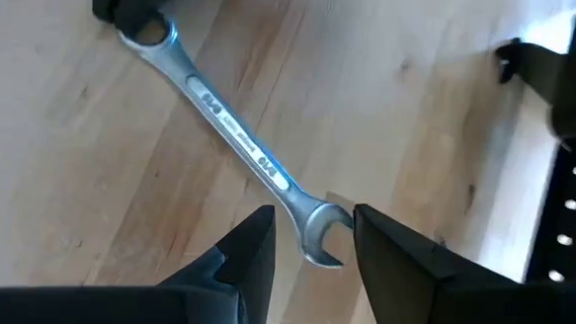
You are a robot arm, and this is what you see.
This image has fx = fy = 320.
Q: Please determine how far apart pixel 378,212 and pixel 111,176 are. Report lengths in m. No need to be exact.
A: 0.10
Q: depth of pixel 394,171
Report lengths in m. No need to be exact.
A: 0.19
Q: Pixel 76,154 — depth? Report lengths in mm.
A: 120
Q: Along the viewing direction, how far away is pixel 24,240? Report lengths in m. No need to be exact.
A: 0.11
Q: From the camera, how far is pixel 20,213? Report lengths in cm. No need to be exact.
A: 11
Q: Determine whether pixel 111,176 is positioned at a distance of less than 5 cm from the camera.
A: no
